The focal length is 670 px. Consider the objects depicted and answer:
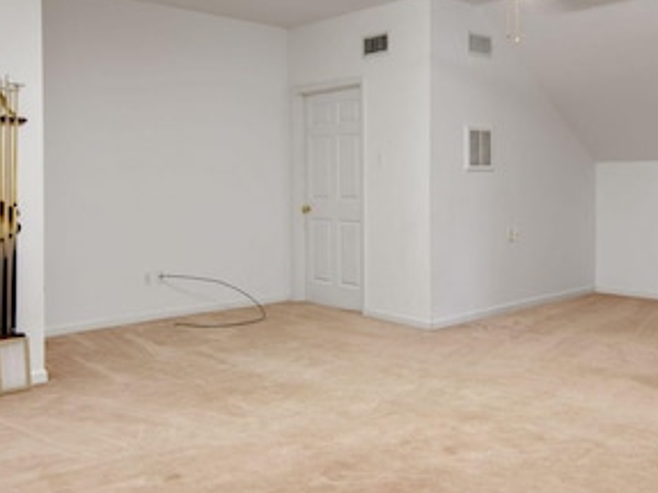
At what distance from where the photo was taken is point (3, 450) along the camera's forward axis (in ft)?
10.7

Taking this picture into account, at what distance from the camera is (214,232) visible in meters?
6.12

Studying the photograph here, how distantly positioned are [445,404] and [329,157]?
10.3ft

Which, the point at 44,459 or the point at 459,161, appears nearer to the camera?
the point at 44,459

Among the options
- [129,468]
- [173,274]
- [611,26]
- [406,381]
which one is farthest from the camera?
[173,274]

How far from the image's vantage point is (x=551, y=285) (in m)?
6.42

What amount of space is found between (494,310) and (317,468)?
3267 mm

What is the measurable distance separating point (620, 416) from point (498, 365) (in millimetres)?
1018

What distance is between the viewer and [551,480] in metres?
2.75

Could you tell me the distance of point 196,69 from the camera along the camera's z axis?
586 cm

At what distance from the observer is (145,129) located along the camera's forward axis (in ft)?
18.5

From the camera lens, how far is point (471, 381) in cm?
404

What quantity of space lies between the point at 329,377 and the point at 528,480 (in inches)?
64.9

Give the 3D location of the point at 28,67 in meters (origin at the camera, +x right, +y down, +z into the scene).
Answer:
(-1.78, -1.09, 4.03)

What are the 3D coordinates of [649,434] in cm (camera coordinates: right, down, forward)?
(154, 88, 318)

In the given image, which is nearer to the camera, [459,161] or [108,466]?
[108,466]

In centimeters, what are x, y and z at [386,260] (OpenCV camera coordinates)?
(50, 9, 563)

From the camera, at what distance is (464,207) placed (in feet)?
18.0

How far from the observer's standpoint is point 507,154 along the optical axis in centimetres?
584

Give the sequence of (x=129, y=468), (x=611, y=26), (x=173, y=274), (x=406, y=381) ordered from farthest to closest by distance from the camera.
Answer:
1. (x=173, y=274)
2. (x=611, y=26)
3. (x=406, y=381)
4. (x=129, y=468)

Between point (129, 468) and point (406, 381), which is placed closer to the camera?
point (129, 468)

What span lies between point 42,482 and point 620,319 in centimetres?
457

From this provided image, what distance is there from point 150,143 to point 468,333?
10.0 feet
